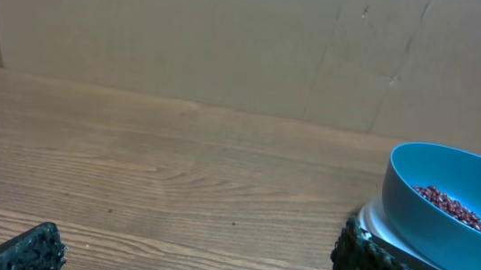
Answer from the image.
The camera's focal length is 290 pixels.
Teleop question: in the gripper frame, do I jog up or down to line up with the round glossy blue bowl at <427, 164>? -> Down
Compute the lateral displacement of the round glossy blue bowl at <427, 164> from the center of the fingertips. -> 273 mm to the right
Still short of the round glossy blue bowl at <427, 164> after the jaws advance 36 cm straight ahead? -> Nope
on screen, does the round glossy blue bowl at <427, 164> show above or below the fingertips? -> Above
